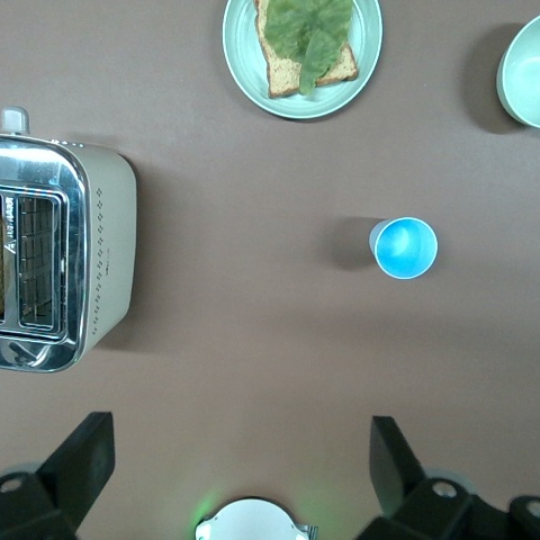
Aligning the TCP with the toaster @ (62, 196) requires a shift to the left.
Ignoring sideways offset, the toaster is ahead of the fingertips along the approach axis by 28.0 cm.
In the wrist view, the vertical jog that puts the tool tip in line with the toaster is 11.7 cm up.
